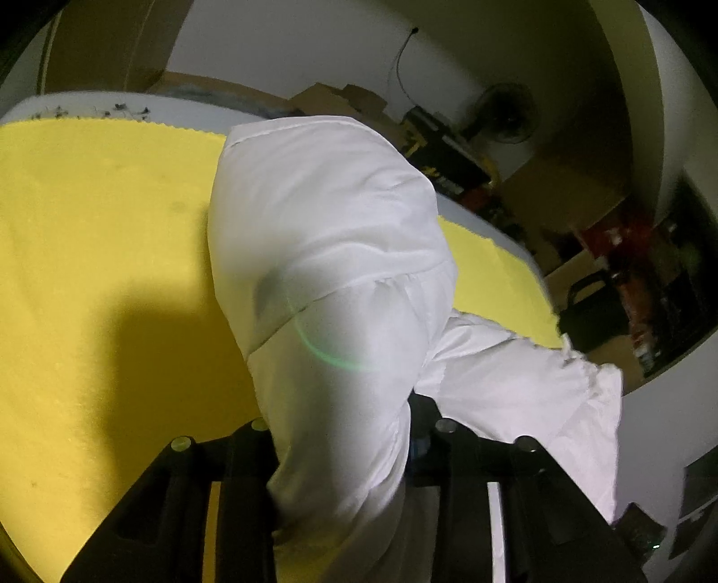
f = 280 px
How far does the surface at (319, 68) lie from the point of view of this shot? (Unit: inches) Format: JSON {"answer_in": 43.0}
Could you estimate how much farther the surface at (247, 91) is from the camera than the surface at (176, 431)? (Unit: inches) Format: JSON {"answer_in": 38.7}
Is the surface at (172, 166) farther from the camera than the surface at (120, 267), or is it the other way around? Format: JSON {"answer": "surface at (172, 166)"}
Find the depth of the surface at (163, 118). (Unit: inches) Format: JSON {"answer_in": 9.0}
quick q: the surface at (362, 326) under 4 inches from the cam? Format: JSON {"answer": true}
How far apart, point to point, are the surface at (163, 118) and the surface at (172, 166)? (Unit: inches) Format: JSON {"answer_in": 5.4}
What's the spatial distance between the surface at (247, 91) and the surface at (319, 68)? (Unit: inches) Format: JSON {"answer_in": 16.3}
